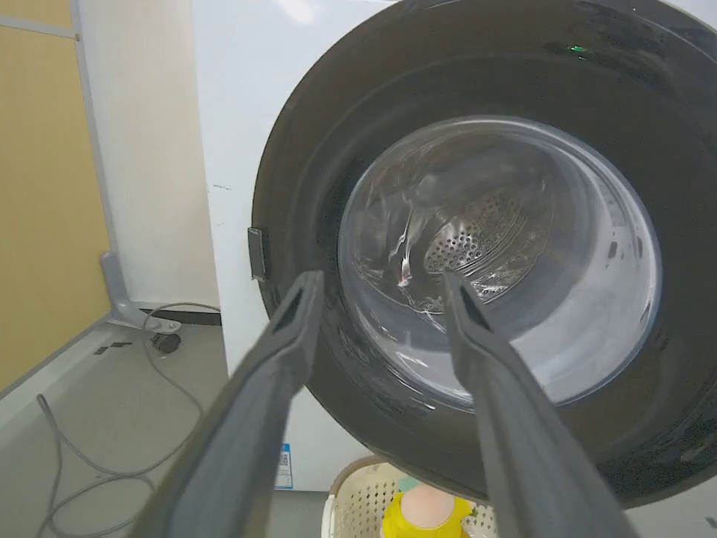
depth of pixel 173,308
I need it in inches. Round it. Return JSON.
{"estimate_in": 45}

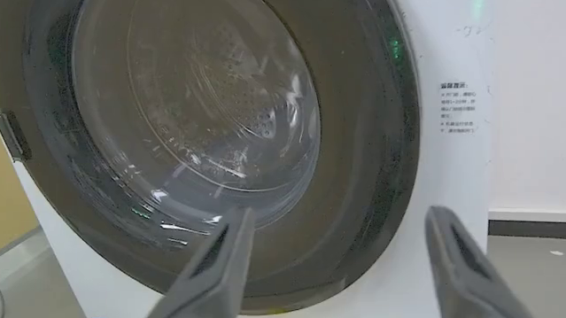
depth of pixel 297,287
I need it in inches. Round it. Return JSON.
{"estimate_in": 19}

